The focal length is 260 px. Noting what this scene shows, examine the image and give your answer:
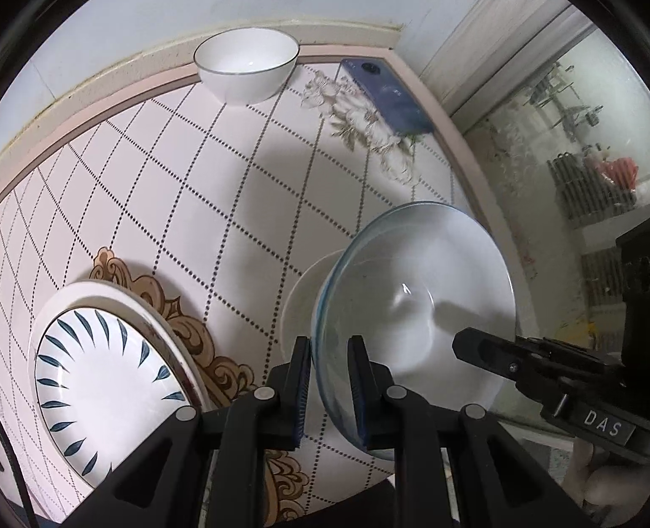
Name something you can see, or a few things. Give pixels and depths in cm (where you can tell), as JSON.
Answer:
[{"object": "blue phone", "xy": [386, 97], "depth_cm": 28.1}, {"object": "blue-rimmed bowl", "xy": [413, 310], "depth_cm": 14.4}, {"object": "plain white bowl", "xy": [244, 86], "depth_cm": 19.8}, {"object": "blue-leaf plate", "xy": [102, 390]}, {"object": "ornate flower mat", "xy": [199, 339], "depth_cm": 18.4}]

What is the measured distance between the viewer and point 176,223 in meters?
0.198

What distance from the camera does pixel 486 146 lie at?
1.188ft

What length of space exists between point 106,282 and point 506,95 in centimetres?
55.0

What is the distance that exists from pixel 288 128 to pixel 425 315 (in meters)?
0.221

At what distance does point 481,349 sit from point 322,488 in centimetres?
19.9

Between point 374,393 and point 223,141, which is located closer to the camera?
point 374,393

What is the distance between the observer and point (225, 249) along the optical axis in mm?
204

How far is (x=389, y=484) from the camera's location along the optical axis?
18.9 centimetres

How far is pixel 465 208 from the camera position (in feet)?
0.912

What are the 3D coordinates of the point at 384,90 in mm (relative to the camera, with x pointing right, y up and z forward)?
(79, 235, 284)

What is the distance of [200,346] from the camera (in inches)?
7.22

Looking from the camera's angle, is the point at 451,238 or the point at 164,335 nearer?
the point at 451,238

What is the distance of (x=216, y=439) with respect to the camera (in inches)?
2.32

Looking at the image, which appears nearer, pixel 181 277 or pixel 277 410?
pixel 277 410

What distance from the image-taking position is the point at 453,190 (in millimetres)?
279

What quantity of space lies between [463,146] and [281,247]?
0.970 ft

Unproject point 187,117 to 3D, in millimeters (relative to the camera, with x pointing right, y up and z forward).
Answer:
(-149, 161, 220)
